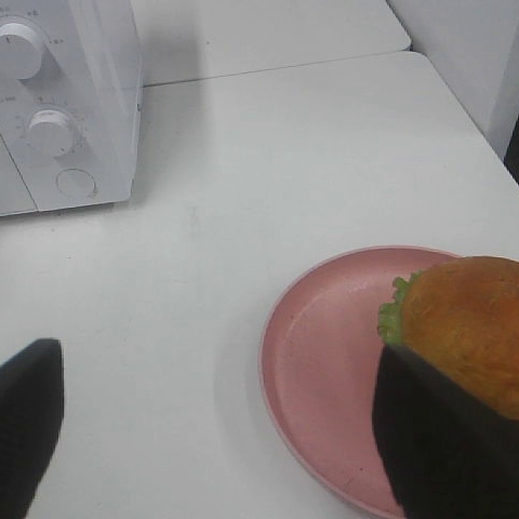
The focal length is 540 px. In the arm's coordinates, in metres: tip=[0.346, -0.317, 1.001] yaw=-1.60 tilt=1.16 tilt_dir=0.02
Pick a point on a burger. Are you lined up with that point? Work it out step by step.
Burger: pixel (488, 336)
Spot straight below the gripper: below the picture
Error right in the picture: about 0.121 m
Error up in the picture: about 0.093 m
Picture right, in the arm's axes = (cos(yaw), sin(yaw)) = (cos(-1.60), sin(-1.60)) = (-0.029, -1.000)
Picture up, in the arm's axes = (-sin(yaw), cos(yaw)) = (1.000, -0.029)
Move = error right * picture right + error up * picture up = 0.121 * (-0.029, -1.000) + 0.093 * (1.000, -0.029) = (0.089, -0.124) m
Target = tip + move = (0.346, -0.317) + (0.089, -0.124) = (0.435, -0.441) m
Distance to move = sqrt(0.089^2 + (-0.124)^2) = 0.153 m
Lined up (within 0.02 m)? 0.153 >= 0.02, so no
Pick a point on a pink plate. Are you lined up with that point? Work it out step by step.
Pink plate: pixel (331, 373)
Spot straight below the gripper: below the picture
Error right in the picture: about 0.056 m
Error up in the picture: about 0.139 m
Picture right, in the arm's axes = (cos(yaw), sin(yaw)) = (cos(-1.60), sin(-1.60)) = (-0.029, -1.000)
Picture up, in the arm's axes = (-sin(yaw), cos(yaw)) = (1.000, -0.029)
Move = error right * picture right + error up * picture up = 0.056 * (-0.029, -1.000) + 0.139 * (1.000, -0.029) = (0.137, -0.060) m
Target = tip + move = (0.346, -0.317) + (0.137, -0.060) = (0.483, -0.377) m
Distance to move = sqrt(0.137^2 + (-0.060)^2) = 0.150 m
Lined up (within 0.02 m)? 0.150 >= 0.02, so no
